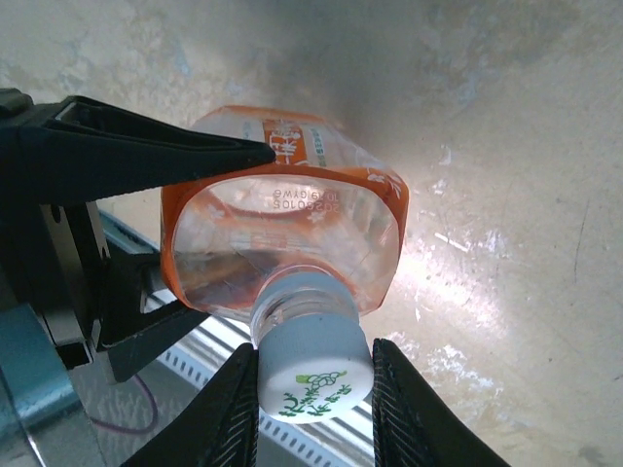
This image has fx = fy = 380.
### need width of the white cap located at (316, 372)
2.5 centimetres

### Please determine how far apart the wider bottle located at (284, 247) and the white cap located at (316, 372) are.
6.0 centimetres

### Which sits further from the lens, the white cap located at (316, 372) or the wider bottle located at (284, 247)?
The wider bottle

